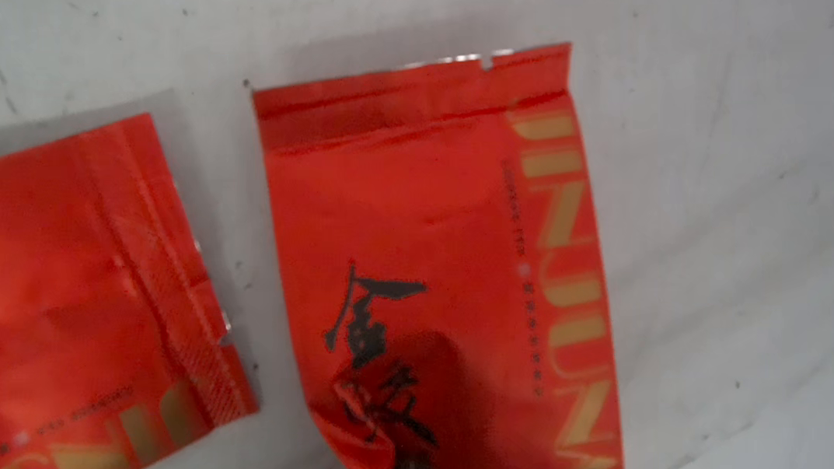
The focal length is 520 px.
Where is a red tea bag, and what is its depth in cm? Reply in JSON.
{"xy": [427, 166], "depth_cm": 8.9}
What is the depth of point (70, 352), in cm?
8.4
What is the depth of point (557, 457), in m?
0.095
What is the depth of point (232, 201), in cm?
9.4
